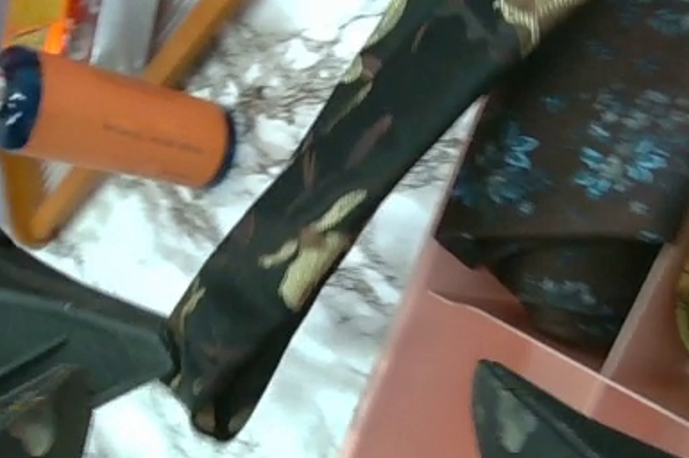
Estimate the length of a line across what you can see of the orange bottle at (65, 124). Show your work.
Physical size ≈ 5.3 cm
Edge pixels: (55, 160), (83, 64)
Size in pixels = √((83 - 55)² + (160 - 64)²) = 100 px
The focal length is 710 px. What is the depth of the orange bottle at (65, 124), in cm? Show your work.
Distance = focal length · physical size / size in pixels = 710 · 5.3 / 100 = 37.6 cm
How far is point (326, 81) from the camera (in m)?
0.387
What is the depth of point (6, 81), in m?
0.355
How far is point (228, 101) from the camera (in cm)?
45.0
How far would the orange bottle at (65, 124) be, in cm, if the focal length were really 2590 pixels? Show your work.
Distance = focal length · physical size / size in pixels = 2590 · 5.3 / 100 = 137.3 cm
